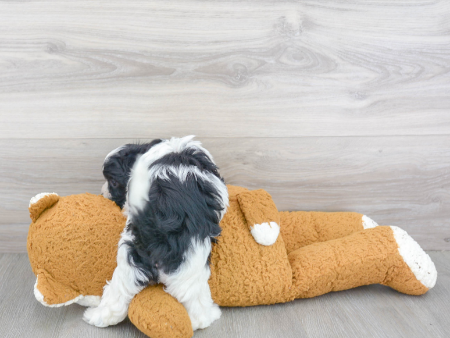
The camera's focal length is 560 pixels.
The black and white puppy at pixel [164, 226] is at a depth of 73.0 cm.
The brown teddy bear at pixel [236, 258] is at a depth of 83.0 cm.
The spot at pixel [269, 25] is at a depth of 92.0 cm.
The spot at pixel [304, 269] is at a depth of 85.0 cm.
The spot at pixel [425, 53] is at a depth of 93.4 cm.
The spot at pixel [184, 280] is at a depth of 76.1 cm.
